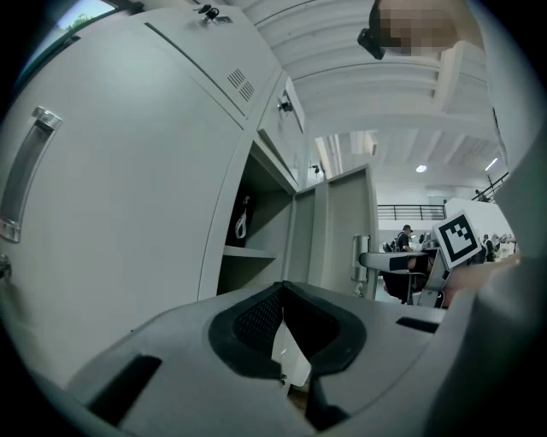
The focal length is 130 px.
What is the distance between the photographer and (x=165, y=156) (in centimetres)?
10.6

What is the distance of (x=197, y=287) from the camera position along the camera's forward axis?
0.140 metres

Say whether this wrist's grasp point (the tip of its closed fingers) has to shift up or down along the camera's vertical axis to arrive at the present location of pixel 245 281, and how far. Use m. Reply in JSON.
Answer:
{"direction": "down", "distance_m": 0.182}

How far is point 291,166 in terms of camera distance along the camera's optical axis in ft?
1.247

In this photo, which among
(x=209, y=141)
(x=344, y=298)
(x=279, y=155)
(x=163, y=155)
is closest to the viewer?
(x=344, y=298)

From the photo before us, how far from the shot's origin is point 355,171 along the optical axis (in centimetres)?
24.6

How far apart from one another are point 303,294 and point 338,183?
0.309 m

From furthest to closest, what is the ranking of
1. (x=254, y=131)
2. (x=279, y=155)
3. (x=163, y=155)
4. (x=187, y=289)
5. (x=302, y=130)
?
1. (x=302, y=130)
2. (x=279, y=155)
3. (x=254, y=131)
4. (x=187, y=289)
5. (x=163, y=155)

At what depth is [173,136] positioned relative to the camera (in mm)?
110

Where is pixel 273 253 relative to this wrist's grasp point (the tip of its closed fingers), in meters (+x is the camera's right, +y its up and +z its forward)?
(-0.018, -0.060, 0.296)

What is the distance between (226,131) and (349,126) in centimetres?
171.0

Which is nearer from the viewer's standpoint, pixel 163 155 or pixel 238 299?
pixel 238 299

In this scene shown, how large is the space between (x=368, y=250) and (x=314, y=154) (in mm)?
580

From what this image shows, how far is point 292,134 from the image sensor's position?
38.9 centimetres

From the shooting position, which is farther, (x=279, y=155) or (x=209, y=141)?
(x=279, y=155)

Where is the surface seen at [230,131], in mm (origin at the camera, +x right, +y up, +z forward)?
(-75, 142, 181)

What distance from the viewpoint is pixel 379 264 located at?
171mm

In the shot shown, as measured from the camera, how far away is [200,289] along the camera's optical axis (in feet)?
0.472

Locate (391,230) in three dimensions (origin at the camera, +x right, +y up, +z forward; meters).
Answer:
(5.323, -0.567, 4.770)

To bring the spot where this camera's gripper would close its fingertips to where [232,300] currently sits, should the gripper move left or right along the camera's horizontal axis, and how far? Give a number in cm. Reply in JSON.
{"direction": "left", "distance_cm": 3.6}

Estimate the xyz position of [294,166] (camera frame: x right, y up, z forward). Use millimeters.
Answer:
(60, 171, 404)

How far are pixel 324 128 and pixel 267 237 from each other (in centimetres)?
162.1

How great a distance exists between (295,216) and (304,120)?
1.591 feet

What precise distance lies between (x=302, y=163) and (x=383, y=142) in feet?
16.679

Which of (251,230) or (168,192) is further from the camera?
(251,230)

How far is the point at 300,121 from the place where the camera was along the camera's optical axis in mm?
461

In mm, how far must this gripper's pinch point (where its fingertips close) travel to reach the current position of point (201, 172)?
158
